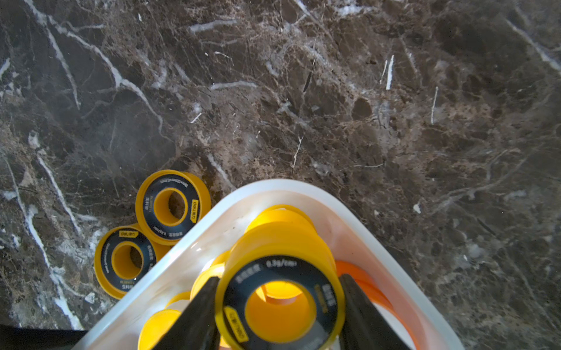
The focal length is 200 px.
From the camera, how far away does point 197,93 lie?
6.84 inches

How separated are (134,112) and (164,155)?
47mm

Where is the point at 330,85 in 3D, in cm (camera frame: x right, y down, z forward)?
(4.2, -6.8, 16.3)

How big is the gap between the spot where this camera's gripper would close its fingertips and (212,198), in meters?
0.102

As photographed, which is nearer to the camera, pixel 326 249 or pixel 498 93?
pixel 326 249

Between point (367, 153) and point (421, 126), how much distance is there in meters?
0.046

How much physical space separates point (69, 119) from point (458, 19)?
348 millimetres

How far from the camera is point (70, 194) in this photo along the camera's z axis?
18.5 centimetres

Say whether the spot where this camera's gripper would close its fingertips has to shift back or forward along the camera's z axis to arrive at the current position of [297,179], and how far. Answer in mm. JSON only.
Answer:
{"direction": "forward", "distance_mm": 70}

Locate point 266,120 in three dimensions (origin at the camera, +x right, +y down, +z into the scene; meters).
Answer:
(-0.011, -0.042, 0.168)

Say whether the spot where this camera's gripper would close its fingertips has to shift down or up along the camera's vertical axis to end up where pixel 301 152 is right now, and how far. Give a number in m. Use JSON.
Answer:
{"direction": "up", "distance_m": 0.067}

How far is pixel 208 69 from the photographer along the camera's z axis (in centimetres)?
17.3

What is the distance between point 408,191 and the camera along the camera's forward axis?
15.7 cm

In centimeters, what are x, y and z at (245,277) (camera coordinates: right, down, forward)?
(-1.3, 3.8, 7.7)

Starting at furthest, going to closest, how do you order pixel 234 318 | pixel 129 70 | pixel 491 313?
pixel 129 70
pixel 491 313
pixel 234 318

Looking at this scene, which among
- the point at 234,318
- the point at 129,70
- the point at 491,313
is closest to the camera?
the point at 234,318

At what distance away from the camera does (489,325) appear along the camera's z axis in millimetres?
151

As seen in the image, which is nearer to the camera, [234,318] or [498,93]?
[234,318]

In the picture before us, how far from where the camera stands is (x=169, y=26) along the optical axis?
176mm

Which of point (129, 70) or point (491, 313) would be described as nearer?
point (491, 313)

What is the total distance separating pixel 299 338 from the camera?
0.082 meters

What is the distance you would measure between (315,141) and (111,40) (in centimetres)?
20.7

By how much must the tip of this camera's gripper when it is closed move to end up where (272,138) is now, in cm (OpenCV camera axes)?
(-0.6, -7.8, 7.2)

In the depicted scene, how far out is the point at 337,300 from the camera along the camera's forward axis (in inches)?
3.07

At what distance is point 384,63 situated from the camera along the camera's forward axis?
15.9 centimetres

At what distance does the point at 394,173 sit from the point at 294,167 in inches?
3.15

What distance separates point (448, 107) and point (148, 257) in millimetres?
266
